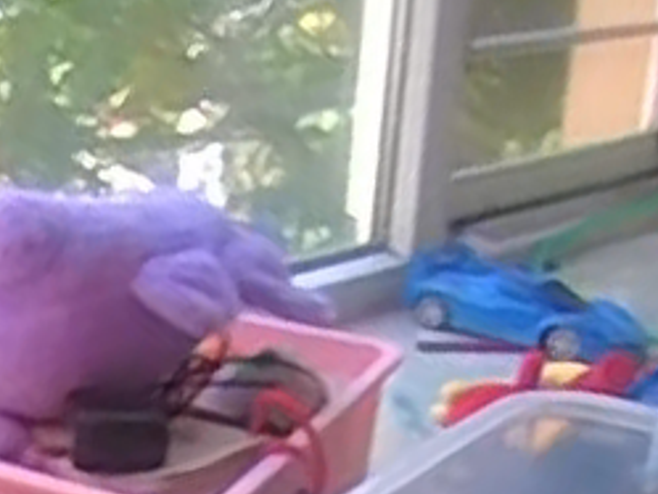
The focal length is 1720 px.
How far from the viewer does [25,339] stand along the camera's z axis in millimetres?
862

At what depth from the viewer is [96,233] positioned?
0.87 meters

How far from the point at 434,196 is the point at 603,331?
0.820ft

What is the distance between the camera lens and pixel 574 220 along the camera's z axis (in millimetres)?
1806

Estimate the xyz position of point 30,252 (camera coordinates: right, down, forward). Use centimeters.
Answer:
(-14.8, 0.3, 84.8)

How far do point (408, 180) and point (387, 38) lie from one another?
5.34 inches

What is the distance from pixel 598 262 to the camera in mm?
1831

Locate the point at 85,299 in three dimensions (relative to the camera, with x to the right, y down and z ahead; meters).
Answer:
(-0.123, 0.027, 0.866)

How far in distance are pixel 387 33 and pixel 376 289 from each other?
0.770 feet

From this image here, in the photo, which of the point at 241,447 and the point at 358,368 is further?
the point at 358,368

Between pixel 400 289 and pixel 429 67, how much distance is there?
0.22 metres

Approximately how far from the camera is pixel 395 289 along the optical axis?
1480 millimetres

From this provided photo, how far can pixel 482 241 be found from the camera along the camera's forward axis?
5.531 ft

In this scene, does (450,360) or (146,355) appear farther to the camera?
(450,360)

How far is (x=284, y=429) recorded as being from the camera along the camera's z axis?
950 millimetres

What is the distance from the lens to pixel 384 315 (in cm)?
147.5

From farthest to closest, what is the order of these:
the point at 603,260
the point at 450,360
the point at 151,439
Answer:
the point at 603,260
the point at 450,360
the point at 151,439

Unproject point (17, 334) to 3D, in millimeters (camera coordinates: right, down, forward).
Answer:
(-157, 44, 860)

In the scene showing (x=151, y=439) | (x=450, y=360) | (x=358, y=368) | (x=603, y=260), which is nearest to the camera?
(x=151, y=439)

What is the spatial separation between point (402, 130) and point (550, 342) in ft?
0.94

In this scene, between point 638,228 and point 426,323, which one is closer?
point 426,323

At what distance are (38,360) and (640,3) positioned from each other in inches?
48.59

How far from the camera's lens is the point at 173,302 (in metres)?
0.89
